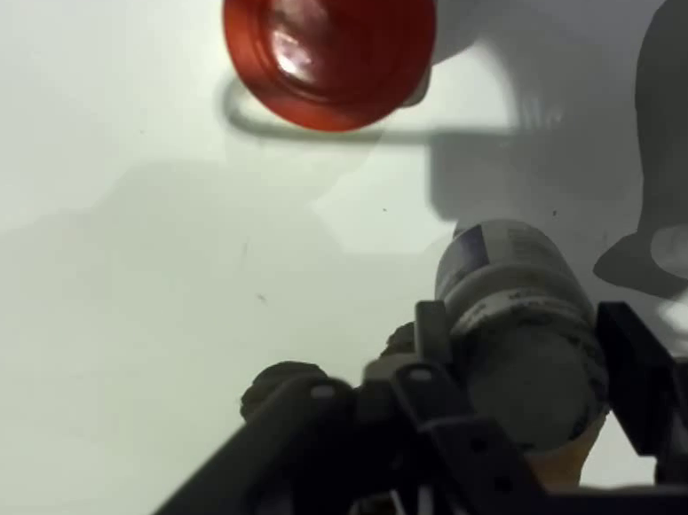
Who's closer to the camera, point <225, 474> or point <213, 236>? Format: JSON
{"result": "point <225, 474>"}

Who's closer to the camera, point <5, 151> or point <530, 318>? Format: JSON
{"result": "point <530, 318>"}

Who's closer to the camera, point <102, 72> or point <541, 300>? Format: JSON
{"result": "point <541, 300>"}

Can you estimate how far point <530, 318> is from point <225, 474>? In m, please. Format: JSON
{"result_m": 0.088}

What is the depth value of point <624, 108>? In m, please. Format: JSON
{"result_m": 0.231}

